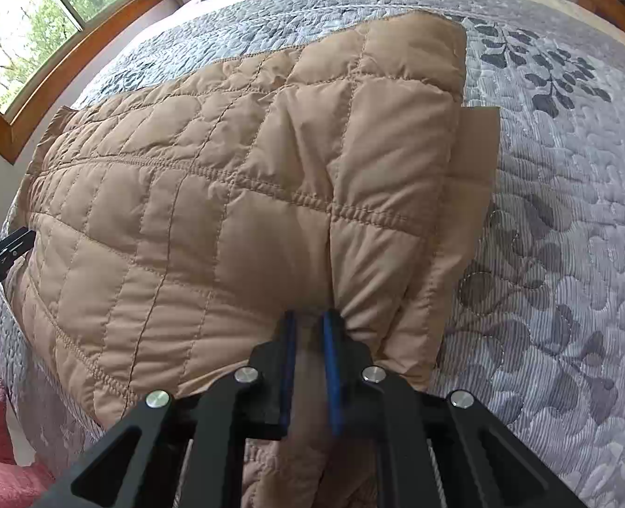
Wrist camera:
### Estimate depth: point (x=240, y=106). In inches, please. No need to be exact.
Approximately 5 in.

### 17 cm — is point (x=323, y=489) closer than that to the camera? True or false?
True.

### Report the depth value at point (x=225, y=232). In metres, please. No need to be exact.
Depth: 0.11 m.

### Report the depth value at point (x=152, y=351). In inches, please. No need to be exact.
Looks like 4 in.

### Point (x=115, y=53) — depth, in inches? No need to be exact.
40 in.

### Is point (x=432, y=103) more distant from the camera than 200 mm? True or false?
False.

